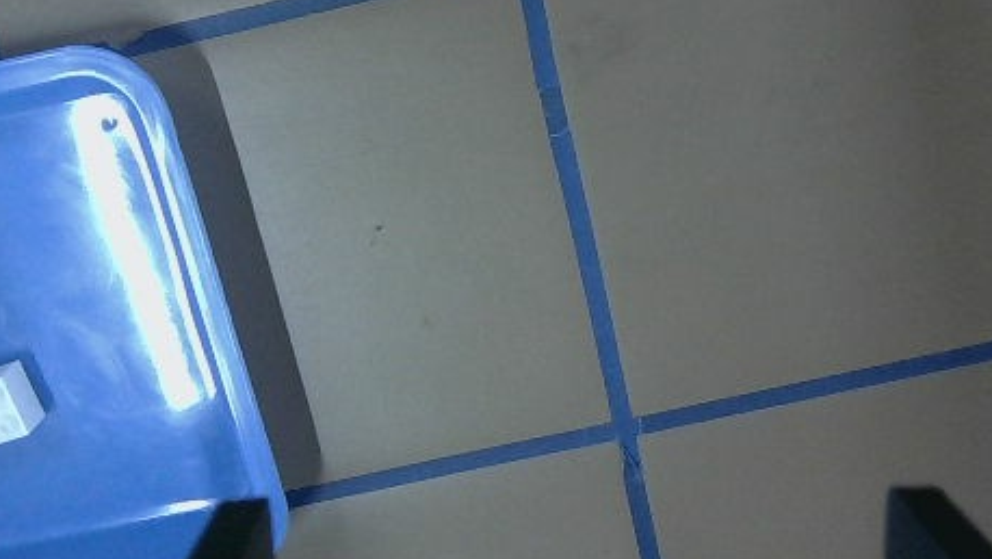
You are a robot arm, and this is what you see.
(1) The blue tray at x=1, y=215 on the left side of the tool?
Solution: Yes
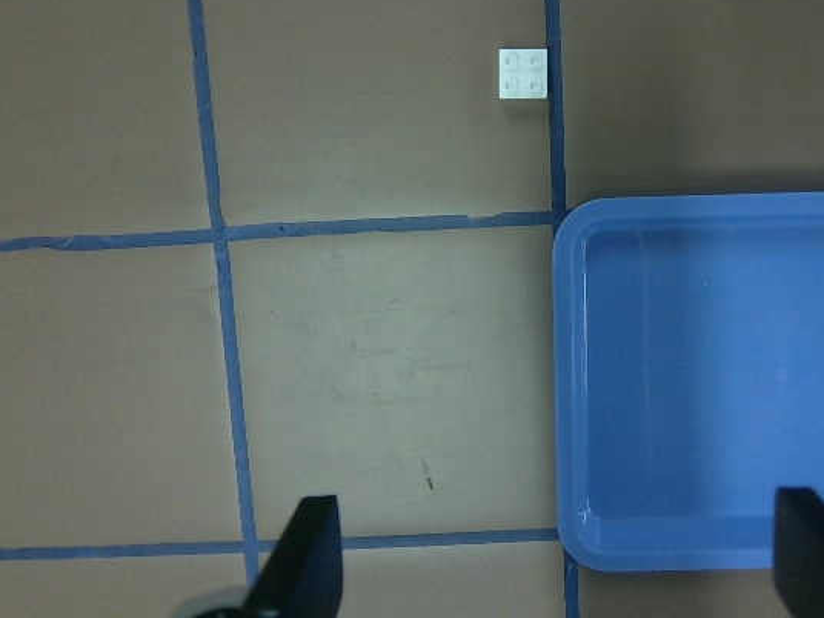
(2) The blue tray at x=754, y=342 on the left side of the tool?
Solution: No
